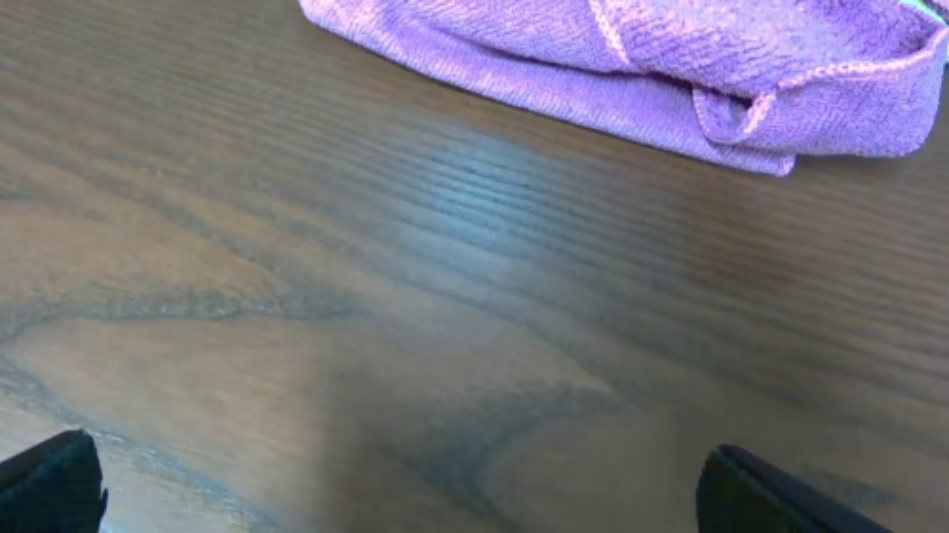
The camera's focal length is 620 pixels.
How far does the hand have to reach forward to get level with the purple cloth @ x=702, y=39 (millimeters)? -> ~131 mm
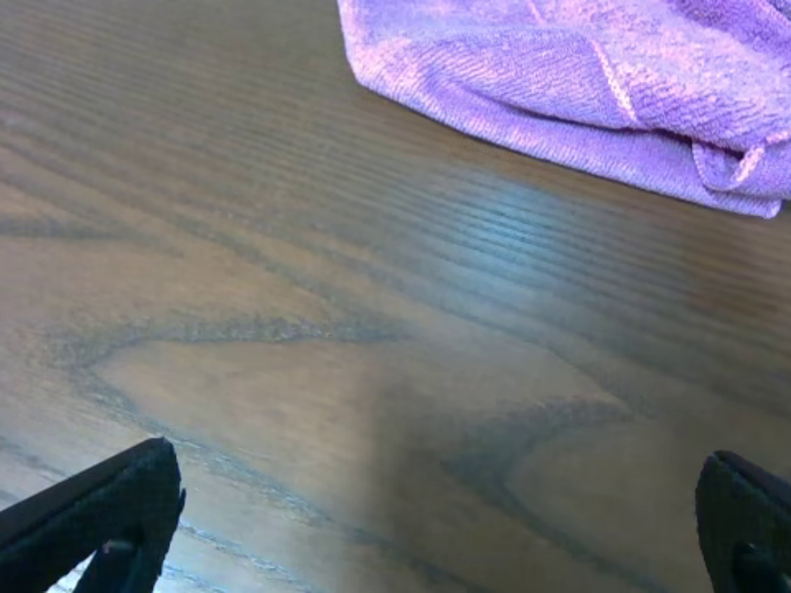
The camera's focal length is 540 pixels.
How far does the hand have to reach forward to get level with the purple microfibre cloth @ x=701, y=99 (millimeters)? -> ~131 mm
